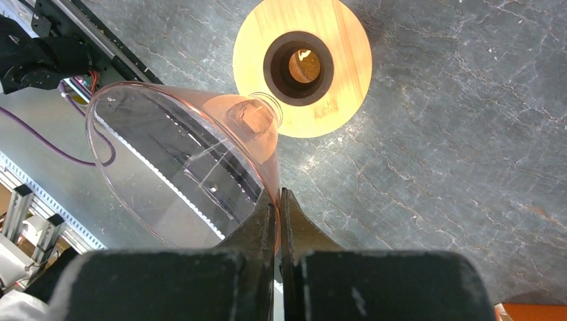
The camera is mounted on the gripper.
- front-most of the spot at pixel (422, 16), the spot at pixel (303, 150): The spot at pixel (422, 16)
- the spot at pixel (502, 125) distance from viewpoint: 33.2 cm
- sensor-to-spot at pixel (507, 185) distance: 35.8 cm
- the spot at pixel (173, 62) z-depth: 44.0 cm
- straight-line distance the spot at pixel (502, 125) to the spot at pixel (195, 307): 40.5 cm
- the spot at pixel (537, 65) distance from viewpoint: 29.9 cm
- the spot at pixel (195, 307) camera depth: 3.0 cm
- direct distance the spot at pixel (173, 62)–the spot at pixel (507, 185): 49.2 cm
